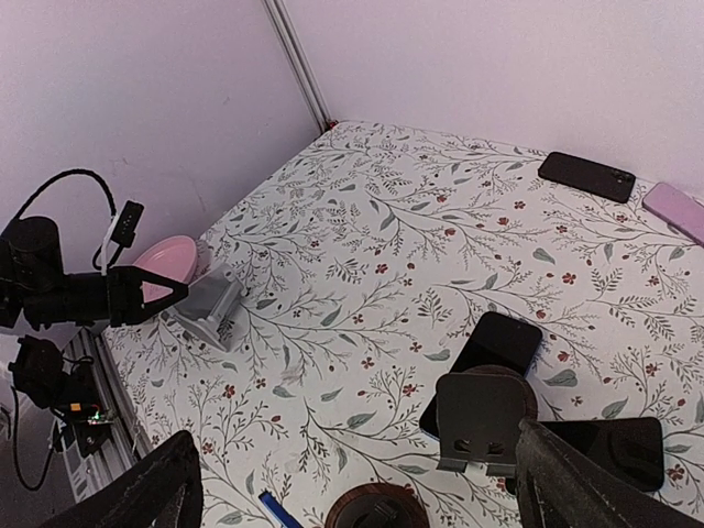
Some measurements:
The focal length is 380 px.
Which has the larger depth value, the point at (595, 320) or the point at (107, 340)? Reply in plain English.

The point at (107, 340), it's more distant.

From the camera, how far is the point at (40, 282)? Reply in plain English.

Depth: 11.4 inches.

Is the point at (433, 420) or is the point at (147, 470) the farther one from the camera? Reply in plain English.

That would be the point at (433, 420).

